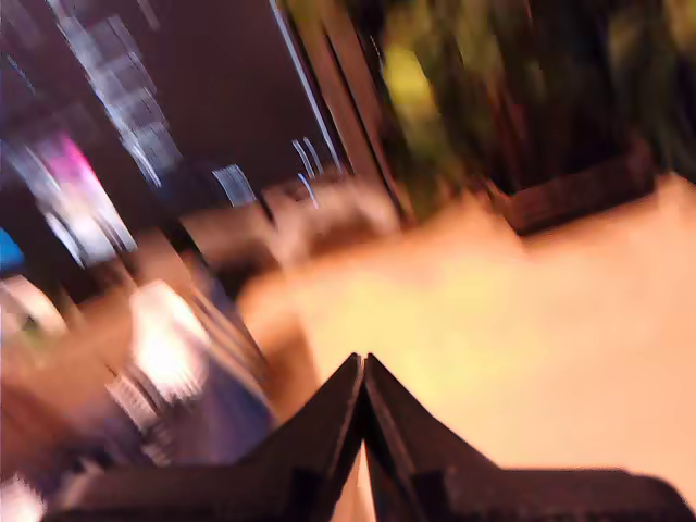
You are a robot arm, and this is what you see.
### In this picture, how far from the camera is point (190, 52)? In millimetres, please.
428 mm

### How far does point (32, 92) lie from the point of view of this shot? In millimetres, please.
468 mm

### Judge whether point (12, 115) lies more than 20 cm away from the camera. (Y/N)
Y

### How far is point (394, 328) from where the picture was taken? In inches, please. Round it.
16 in

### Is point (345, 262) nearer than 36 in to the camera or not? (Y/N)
Y

